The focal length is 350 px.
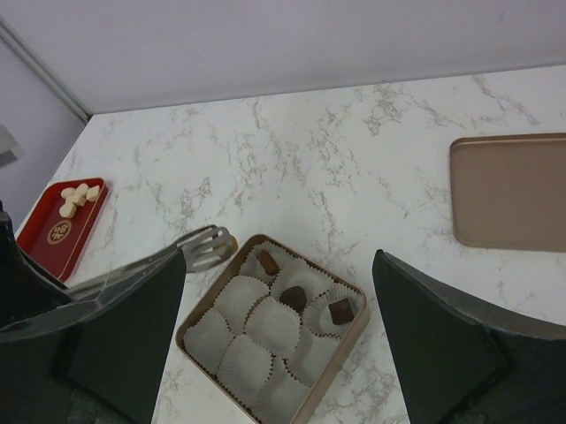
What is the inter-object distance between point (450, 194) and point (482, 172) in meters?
0.060

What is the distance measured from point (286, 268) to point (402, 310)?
14.54 inches

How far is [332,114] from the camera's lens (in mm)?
654

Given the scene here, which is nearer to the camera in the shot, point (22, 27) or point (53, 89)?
point (22, 27)

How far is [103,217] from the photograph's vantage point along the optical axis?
680 mm

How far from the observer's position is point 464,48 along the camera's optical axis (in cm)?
60.0

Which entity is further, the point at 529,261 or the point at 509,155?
the point at 509,155

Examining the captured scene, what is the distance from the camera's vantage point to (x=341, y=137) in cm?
61.5

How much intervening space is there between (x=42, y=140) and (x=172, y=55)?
0.414 meters

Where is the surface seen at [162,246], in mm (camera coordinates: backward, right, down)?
(-597, -206, 57)

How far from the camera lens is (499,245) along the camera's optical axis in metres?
0.436

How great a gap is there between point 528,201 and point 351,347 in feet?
0.998

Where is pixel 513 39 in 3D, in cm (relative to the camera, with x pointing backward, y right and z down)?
(-57.1, 38.8, -29.1)

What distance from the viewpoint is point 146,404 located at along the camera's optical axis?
0.353 ft

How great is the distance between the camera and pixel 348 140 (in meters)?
0.608

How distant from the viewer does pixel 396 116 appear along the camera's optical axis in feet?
1.988

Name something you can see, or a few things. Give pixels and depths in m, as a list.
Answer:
- red tray (62, 231): 0.689 m

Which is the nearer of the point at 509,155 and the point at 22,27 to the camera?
the point at 509,155
